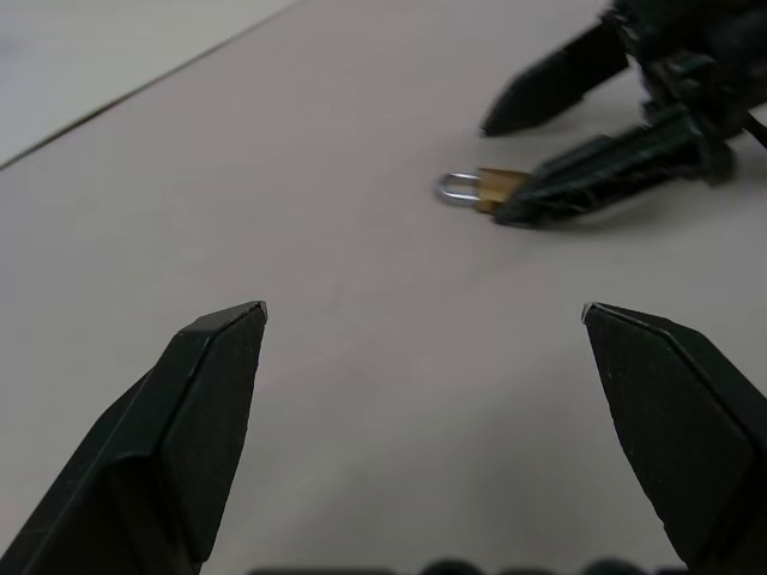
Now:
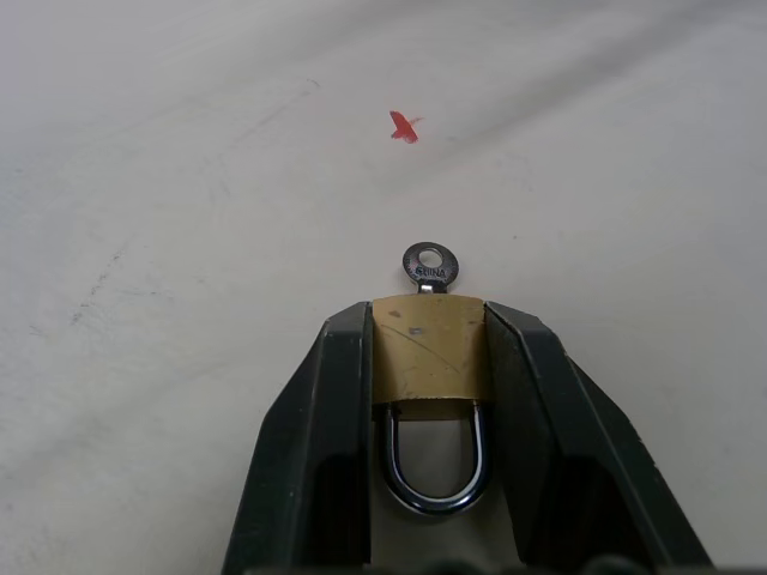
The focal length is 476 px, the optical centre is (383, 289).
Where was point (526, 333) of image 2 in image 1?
on the gripper
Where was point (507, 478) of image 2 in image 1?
on the gripper
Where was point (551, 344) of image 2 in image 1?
on the gripper
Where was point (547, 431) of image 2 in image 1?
on the gripper
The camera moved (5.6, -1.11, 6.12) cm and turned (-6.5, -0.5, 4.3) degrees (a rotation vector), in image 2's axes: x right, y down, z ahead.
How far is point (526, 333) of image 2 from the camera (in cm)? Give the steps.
Match in image 1: it moves with the camera, so can't triangulate
Estimated depth: about 8.1 cm
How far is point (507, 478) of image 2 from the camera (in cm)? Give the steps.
Match in image 1: it moves with the camera, so can't triangulate
Estimated depth: about 7.9 cm
